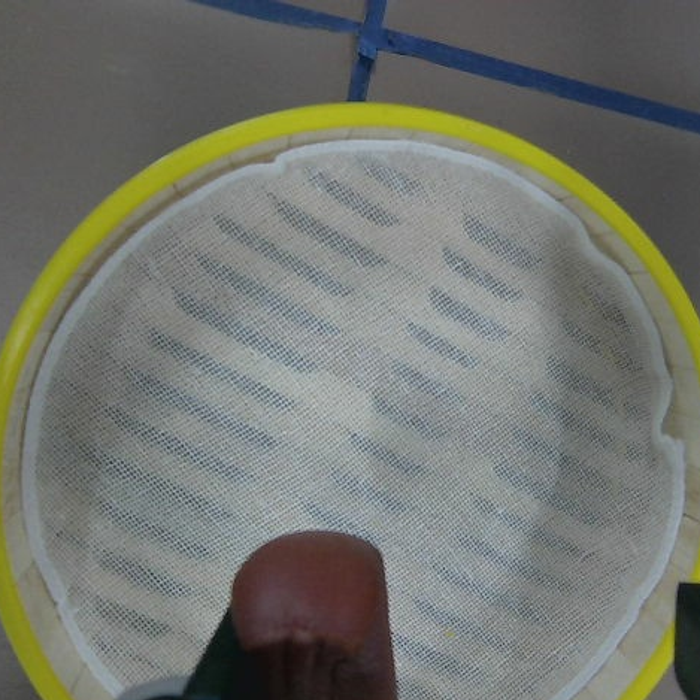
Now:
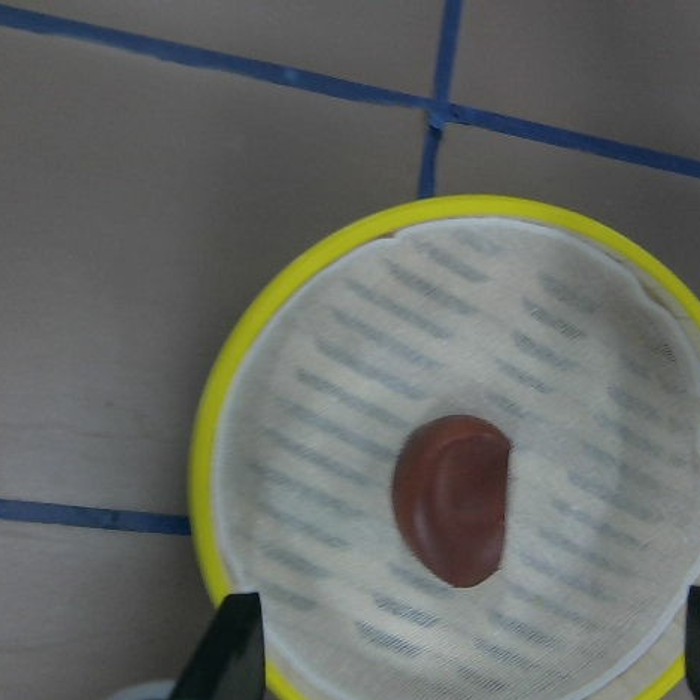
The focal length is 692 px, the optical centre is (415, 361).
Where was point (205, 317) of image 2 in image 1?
hidden
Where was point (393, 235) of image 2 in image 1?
[274, 158]
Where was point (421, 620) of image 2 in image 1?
hidden
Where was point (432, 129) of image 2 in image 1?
[361, 57]
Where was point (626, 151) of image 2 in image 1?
[589, 92]
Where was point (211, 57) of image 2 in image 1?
out of view
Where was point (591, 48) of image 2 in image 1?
out of view
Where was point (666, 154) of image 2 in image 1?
[636, 97]
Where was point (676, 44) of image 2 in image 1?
out of view
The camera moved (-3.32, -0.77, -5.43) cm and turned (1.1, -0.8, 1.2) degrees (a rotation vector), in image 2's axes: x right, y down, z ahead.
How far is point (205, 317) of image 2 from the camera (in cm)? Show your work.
Match in image 1: hidden, so can't triangulate
Estimated depth ≈ 35.8 cm
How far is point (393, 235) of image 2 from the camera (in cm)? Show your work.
Match in image 1: (274, 158)
Lens distortion: small
Corrected for the turn = (274, 158) rotated by (-1.1, 0.8, -1.2) degrees = (281, 176)
Shift in x = 281 - 393 = -112 px
Pixels from centre = 281 - 415 = -134 px
Depth = (focal length · move right - pixels from centre · move ahead) / shift = (692 · (-3.32) - (-134) · (-5.43)) / (-112) = (-2297.44 - 727.62) / (-112) = -3025.06 / (-112) = 27.0 cm
